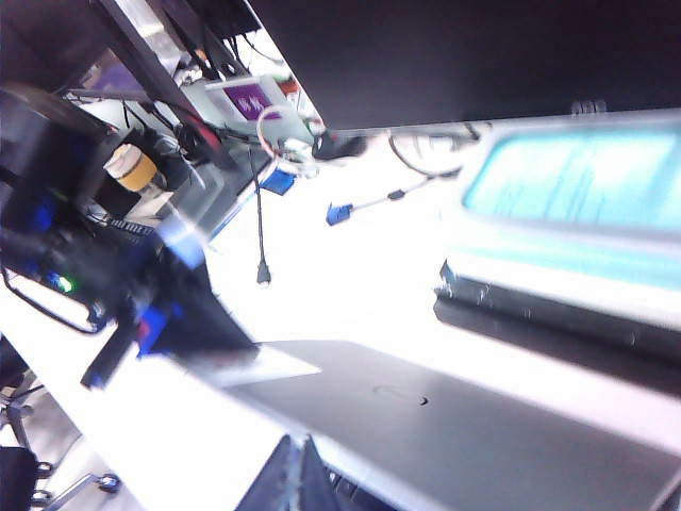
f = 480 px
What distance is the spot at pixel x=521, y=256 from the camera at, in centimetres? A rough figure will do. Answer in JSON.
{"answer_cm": 41}
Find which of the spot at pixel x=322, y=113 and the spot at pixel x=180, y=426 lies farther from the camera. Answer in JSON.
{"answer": "spot at pixel x=180, y=426"}
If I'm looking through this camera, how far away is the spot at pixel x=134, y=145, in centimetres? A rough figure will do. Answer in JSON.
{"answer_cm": 117}
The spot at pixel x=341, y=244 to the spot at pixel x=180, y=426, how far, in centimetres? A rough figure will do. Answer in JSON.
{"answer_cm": 31}
